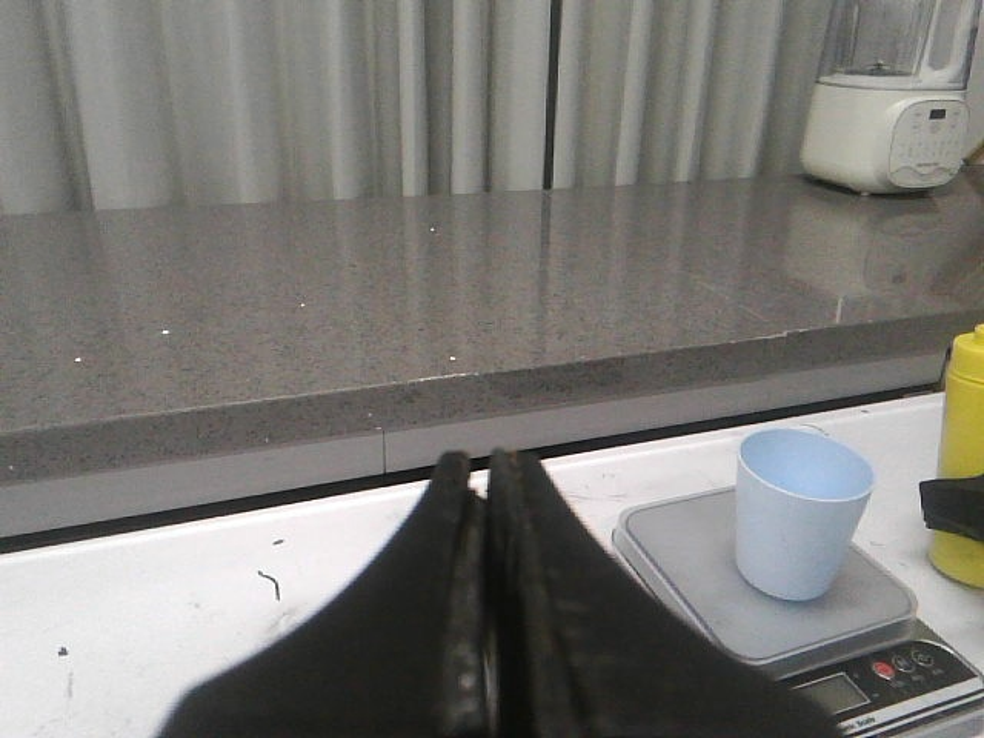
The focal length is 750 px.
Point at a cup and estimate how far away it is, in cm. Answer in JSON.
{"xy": [801, 472], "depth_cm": 47.1}
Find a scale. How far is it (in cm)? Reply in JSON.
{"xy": [852, 646], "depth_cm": 43.9}
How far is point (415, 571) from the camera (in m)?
0.083
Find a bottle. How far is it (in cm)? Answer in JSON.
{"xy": [955, 554], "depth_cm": 52.5}
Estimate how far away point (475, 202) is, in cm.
116.9
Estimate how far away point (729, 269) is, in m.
0.867
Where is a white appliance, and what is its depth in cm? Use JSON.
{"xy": [886, 122], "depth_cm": 115.7}
